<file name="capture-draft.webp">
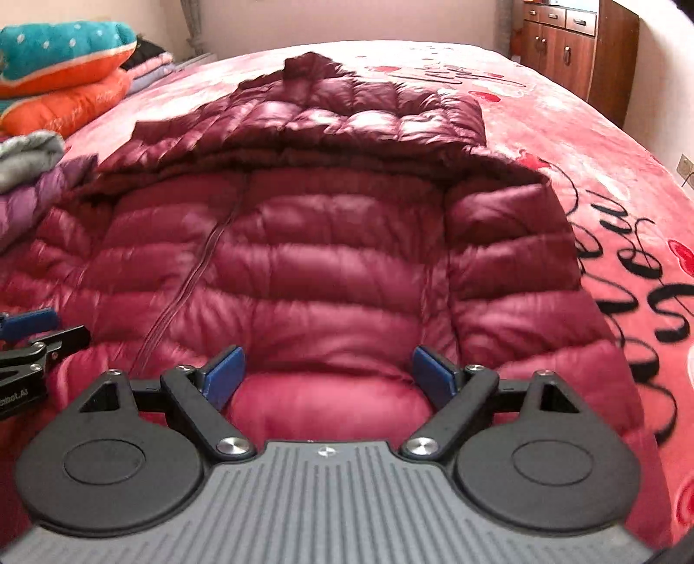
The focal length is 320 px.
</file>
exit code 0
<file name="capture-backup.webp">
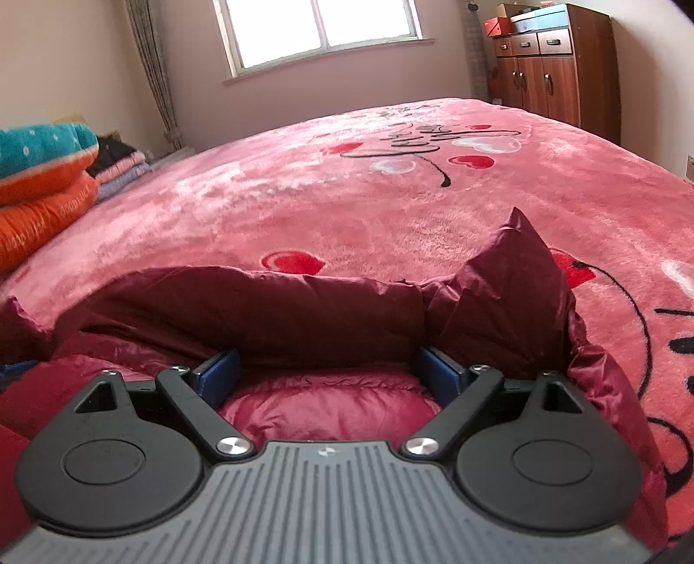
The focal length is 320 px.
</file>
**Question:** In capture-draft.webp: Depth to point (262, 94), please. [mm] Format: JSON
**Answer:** {"result_mm": 280}

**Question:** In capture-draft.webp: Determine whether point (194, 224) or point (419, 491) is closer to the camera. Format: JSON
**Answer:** {"result": "point (419, 491)"}

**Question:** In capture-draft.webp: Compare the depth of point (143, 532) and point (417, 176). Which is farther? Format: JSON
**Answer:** {"result": "point (417, 176)"}

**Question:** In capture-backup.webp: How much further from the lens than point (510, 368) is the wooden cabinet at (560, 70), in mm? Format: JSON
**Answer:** {"result_mm": 868}

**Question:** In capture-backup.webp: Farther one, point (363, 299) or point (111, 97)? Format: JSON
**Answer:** {"result": "point (111, 97)"}

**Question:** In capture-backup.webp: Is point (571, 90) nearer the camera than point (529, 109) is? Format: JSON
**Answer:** {"result": true}

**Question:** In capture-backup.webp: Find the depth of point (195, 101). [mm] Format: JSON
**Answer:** {"result_mm": 1814}

